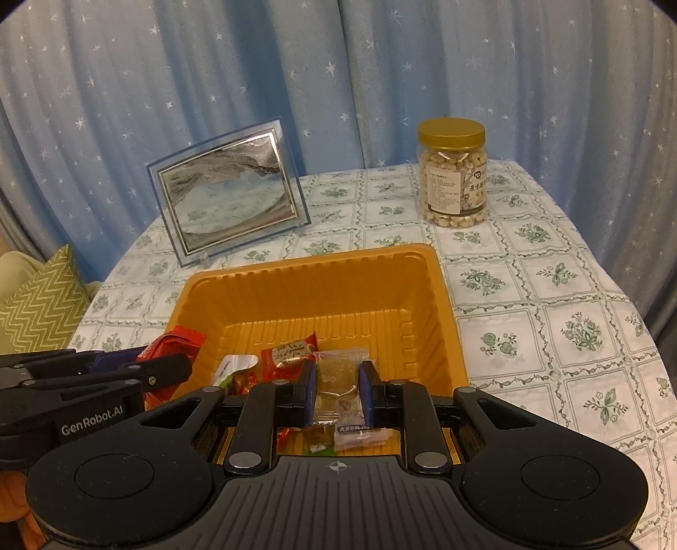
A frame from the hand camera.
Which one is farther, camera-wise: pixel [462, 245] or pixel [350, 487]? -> Pixel [462, 245].
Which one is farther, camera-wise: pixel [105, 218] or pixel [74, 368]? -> Pixel [105, 218].
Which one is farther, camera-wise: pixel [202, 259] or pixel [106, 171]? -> Pixel [106, 171].
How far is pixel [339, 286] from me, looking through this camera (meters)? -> Estimated at 0.320 m.
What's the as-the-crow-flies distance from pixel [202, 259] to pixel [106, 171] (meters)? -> roughly 0.556 m
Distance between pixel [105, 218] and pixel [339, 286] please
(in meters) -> They're about 0.937 m apart.
